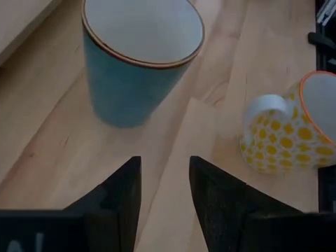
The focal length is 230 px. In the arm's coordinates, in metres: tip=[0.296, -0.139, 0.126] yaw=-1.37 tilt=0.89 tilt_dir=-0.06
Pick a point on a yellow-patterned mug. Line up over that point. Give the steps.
Yellow-patterned mug: pixel (286, 133)
Going straight down, the gripper lands at: (118, 211)
Error right in the picture ≈ 0.137 m
Error up in the picture ≈ 0.061 m
Picture right, in the arm's axes = (cos(yaw), sin(yaw)) = (cos(-1.37), sin(-1.37)) = (0.199, -0.980)
Picture up, in the arm's axes = (-sin(yaw), cos(yaw)) = (0.980, 0.199)
Move = error right × picture right + error up × picture up = 0.137 × (0.199, -0.980) + 0.061 × (0.980, 0.199) = (0.087, -0.122) m
Target = tip + move = (0.296, -0.139) + (0.087, -0.122) = (0.383, -0.261) m
Length of the move = √(0.087² + (-0.122)²) = 0.150 m
Already lined up (within 0.02 m)? 0.150 ≥ 0.02, so no
